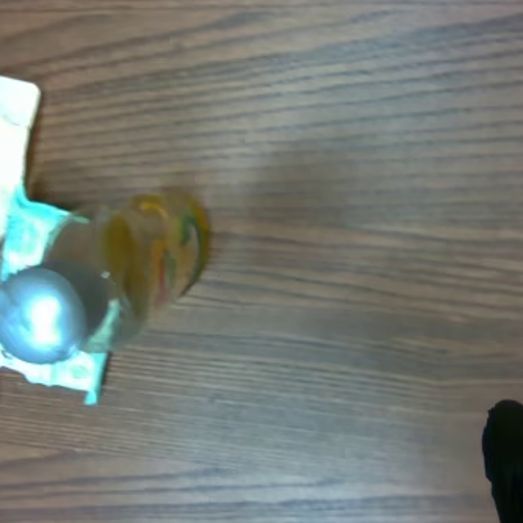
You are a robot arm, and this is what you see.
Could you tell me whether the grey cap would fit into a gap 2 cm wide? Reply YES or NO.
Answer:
NO
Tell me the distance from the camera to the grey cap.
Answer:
~15.2 cm
